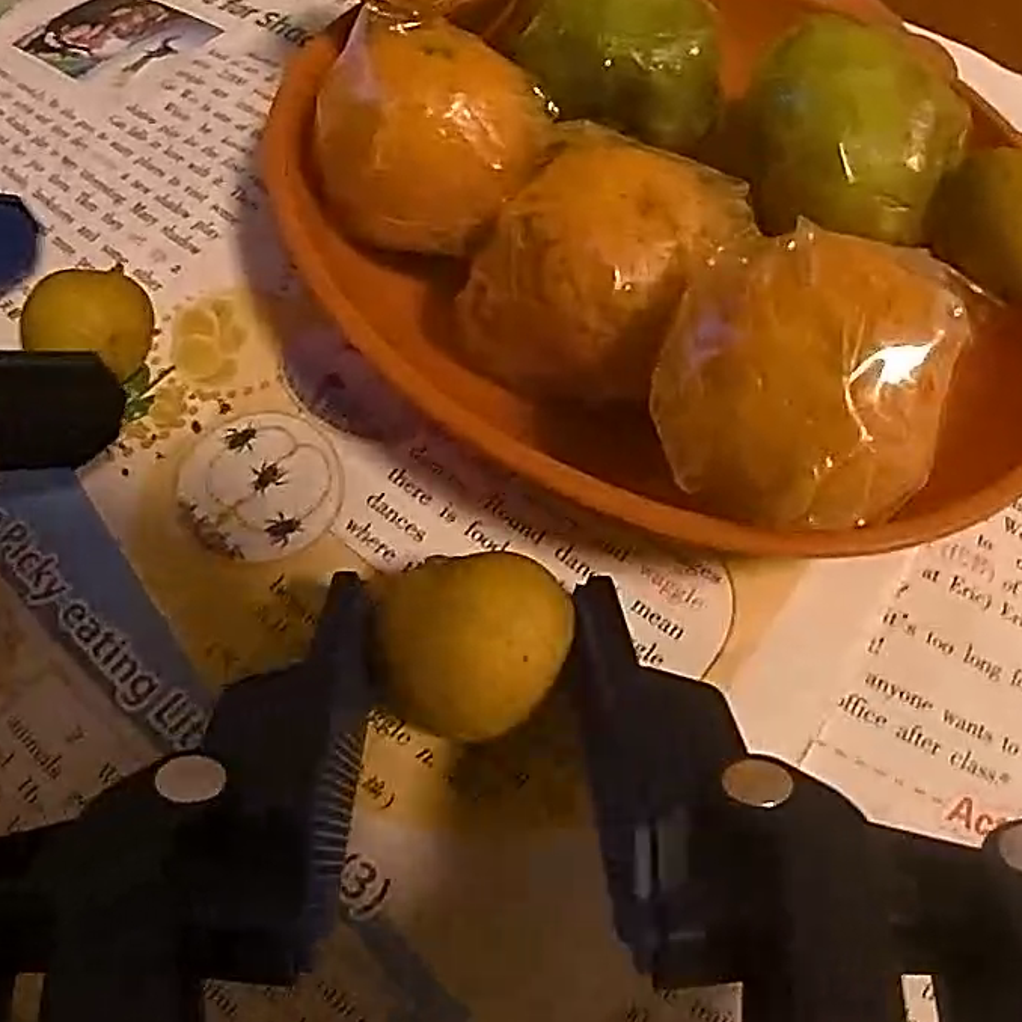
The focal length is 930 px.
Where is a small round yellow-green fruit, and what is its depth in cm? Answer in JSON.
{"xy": [477, 632], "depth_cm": 10.6}
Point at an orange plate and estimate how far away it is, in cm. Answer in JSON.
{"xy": [1021, 400], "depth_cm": 12.6}
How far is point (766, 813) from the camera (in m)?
0.074
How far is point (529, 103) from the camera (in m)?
0.147
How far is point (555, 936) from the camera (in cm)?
10.3
